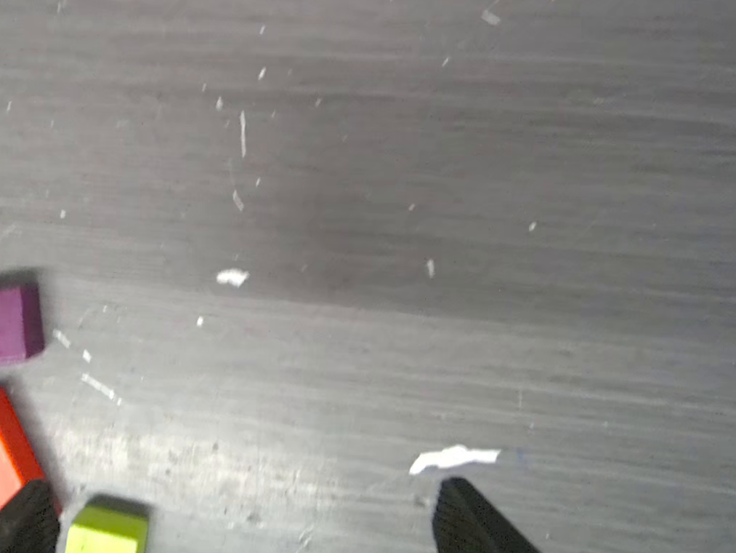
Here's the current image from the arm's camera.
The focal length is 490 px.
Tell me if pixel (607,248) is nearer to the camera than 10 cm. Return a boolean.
false
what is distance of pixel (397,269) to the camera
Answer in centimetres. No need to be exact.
Maybe 20 cm.
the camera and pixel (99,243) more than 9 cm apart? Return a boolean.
true
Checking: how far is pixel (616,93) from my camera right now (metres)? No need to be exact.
Pixel (616,93) sits about 0.21 m away.
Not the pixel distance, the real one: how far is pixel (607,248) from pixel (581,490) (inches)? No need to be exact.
I get 3 in.
